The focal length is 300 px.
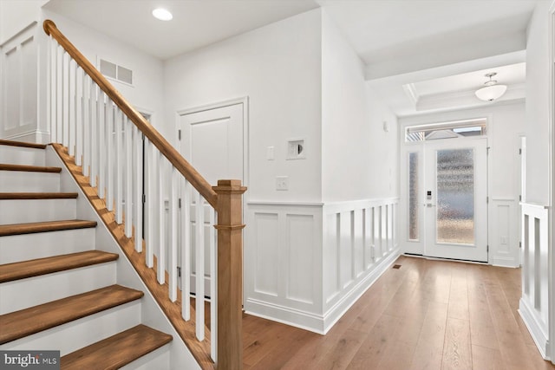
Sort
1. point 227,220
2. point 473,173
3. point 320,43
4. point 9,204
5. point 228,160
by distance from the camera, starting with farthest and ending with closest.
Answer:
point 473,173
point 228,160
point 320,43
point 9,204
point 227,220

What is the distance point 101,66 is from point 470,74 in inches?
178

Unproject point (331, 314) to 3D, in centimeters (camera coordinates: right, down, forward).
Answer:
(47, 112, 259)

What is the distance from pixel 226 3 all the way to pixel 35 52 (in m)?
1.76

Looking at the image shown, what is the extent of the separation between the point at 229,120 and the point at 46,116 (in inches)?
63.0

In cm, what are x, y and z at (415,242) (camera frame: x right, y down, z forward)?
(251, 104, 541)

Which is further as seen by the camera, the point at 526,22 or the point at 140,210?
the point at 526,22

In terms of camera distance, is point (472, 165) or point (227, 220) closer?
point (227, 220)

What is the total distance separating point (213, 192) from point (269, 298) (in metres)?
1.63

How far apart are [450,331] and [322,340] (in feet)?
3.58

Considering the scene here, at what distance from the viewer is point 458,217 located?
16.6 ft

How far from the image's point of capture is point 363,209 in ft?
11.5

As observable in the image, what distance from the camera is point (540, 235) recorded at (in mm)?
2299

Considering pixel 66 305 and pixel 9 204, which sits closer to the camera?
pixel 66 305

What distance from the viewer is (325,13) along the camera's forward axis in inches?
102

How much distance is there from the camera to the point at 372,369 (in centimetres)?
194

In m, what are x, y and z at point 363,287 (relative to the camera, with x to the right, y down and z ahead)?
(1.00, 1.18, 3.45)

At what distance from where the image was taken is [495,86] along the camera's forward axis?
12.5ft

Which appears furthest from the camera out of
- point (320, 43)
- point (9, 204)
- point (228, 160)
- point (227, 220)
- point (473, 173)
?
point (473, 173)

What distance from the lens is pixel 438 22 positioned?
2.81 metres

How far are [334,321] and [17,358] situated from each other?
2.16m

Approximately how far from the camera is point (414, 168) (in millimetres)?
5469

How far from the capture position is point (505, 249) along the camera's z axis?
4680mm
